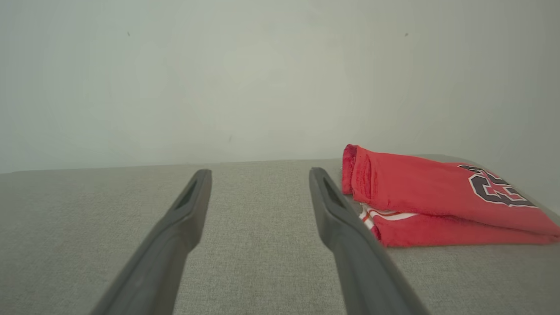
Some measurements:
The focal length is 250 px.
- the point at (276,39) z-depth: 20.4in.
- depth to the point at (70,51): 20.9in.
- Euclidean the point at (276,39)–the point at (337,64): 5.5in.
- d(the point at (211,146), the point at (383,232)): 18.5in.
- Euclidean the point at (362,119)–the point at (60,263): 22.7in.
